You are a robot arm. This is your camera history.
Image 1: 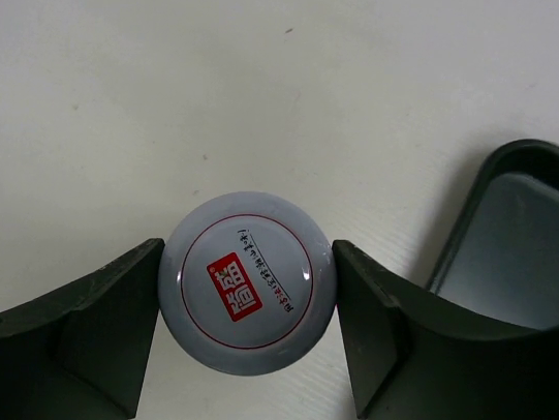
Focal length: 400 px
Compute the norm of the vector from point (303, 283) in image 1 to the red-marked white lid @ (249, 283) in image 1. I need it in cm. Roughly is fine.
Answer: 2
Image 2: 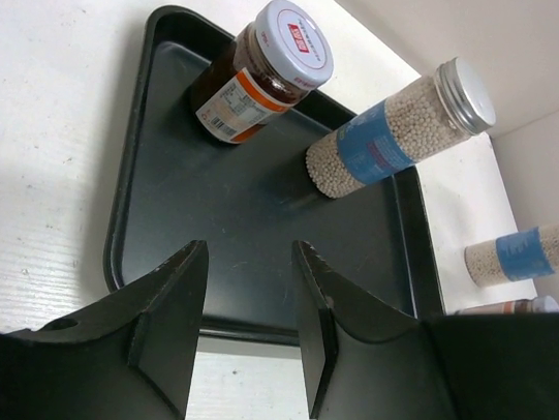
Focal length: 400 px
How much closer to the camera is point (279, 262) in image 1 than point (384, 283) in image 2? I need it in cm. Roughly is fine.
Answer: 27
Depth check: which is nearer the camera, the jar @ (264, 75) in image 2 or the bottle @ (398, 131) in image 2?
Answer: jar
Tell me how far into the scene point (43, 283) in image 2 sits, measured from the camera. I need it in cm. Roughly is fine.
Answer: 20
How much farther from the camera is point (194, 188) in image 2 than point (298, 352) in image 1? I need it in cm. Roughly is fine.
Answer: 15
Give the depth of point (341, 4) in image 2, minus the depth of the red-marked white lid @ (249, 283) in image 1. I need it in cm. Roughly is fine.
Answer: 45
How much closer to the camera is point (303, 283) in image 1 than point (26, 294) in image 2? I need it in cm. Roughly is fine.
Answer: 6
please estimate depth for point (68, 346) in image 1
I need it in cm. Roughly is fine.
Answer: 8
